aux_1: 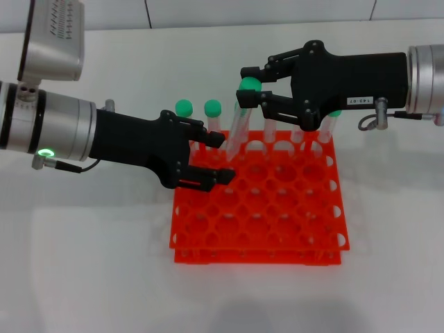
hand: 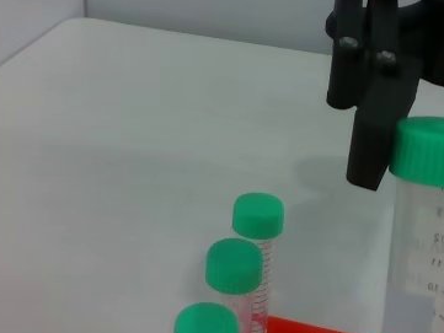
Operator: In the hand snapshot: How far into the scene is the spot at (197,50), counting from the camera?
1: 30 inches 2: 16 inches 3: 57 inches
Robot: 1
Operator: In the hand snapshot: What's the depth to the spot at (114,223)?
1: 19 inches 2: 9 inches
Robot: 1
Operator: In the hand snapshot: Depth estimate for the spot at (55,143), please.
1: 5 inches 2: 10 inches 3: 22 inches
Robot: 3
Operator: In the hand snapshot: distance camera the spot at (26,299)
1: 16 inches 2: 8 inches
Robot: 1
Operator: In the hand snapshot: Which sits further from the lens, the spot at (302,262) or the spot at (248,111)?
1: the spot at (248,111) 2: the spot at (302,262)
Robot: 1
